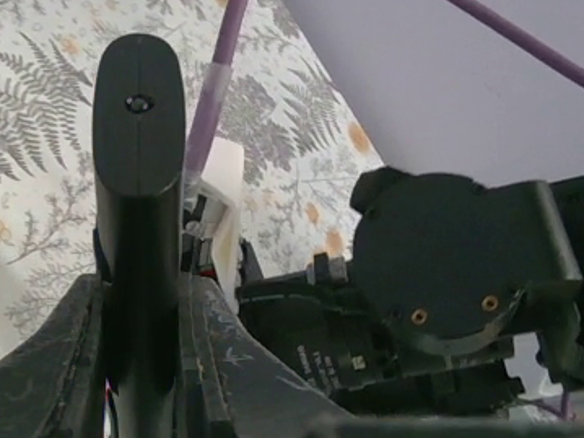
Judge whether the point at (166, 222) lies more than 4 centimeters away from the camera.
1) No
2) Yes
2
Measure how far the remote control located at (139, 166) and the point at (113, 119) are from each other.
0.9 centimeters.
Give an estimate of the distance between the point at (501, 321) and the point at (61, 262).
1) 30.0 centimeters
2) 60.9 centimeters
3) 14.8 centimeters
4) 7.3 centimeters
1
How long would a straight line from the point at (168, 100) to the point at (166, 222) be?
1.9 centimeters.
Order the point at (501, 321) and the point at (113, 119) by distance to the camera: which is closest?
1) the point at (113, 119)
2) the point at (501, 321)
1
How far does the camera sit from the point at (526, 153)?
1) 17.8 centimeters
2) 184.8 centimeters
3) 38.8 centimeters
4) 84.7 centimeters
4
